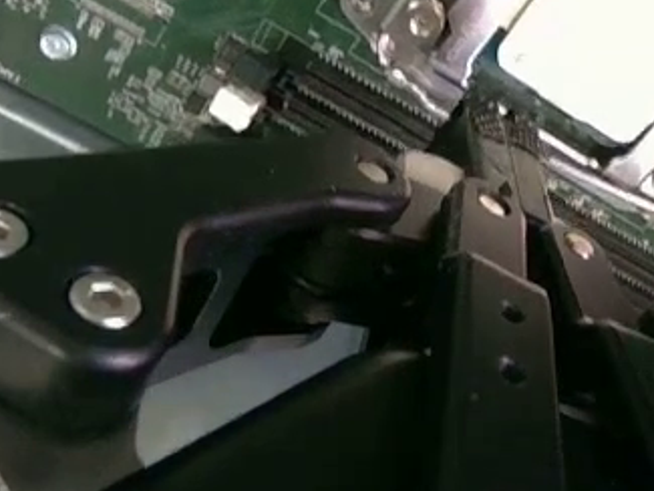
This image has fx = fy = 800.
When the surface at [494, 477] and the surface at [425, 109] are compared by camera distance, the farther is the surface at [425, 109].
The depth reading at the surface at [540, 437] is 74mm.
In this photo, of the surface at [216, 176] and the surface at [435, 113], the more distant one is the surface at [435, 113].
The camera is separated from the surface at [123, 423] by 75mm.
